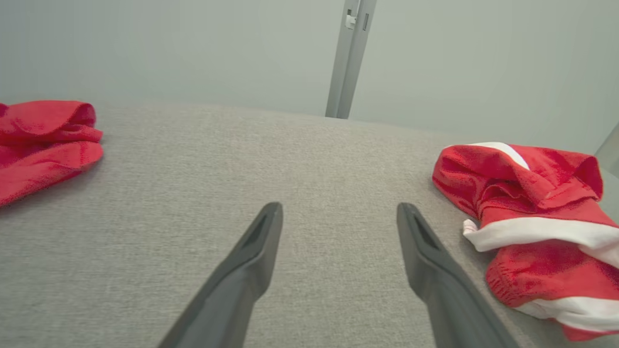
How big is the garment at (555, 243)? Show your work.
Real size ≈ 17.1 cm
Opposite edges: (502, 143), (604, 334)
Size in the image = sqrt((604 - 502)^2 + (334 - 143)^2) = 217 px
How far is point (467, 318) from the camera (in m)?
0.064
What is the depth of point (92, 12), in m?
0.561
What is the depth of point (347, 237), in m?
0.237
